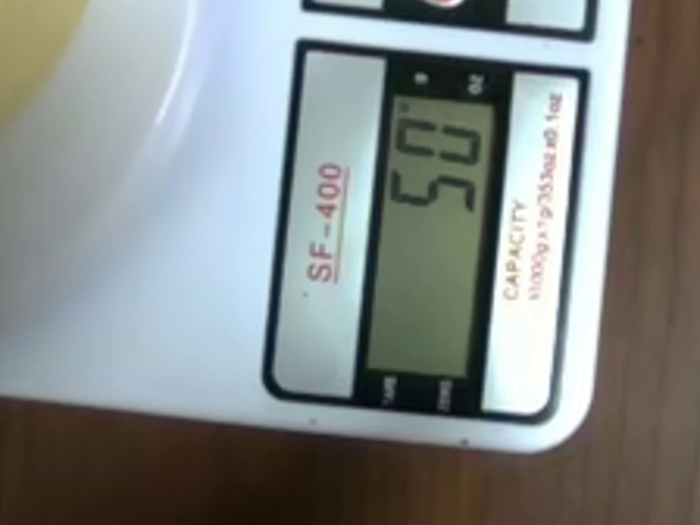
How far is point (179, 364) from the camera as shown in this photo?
19.8 centimetres

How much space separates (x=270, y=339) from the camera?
0.642 feet

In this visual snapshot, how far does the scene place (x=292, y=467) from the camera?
212 millimetres

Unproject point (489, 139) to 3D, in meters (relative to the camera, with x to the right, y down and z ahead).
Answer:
(0.027, -0.024, 0.196)

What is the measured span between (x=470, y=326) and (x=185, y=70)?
72 mm

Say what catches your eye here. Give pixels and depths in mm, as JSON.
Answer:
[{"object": "scale", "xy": [135, 195], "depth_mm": 195}, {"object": "bowl", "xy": [32, 23], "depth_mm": 156}]

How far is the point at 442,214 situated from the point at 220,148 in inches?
1.75

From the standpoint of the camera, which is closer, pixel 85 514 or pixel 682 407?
pixel 682 407

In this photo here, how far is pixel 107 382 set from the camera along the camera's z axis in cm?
20.0

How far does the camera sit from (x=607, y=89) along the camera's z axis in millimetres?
195

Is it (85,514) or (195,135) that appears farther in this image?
(85,514)

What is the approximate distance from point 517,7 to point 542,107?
0.067ft

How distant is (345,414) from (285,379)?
0.043ft

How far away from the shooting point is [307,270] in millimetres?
196

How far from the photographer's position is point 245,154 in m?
0.198

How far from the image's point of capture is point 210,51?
19.9 centimetres

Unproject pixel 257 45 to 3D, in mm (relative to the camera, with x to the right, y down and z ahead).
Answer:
(-17, -42, 199)
